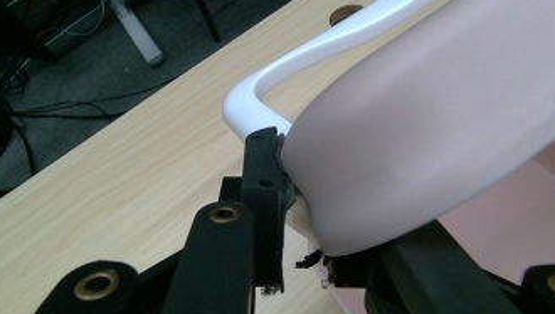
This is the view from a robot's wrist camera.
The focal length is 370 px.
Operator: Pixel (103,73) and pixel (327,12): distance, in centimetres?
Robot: 126 cm
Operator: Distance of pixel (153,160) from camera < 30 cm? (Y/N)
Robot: N
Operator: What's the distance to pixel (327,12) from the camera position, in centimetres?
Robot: 46 cm
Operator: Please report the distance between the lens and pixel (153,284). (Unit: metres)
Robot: 0.07 m
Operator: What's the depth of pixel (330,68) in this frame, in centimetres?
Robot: 42 cm
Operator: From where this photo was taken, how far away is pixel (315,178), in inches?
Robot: 3 in
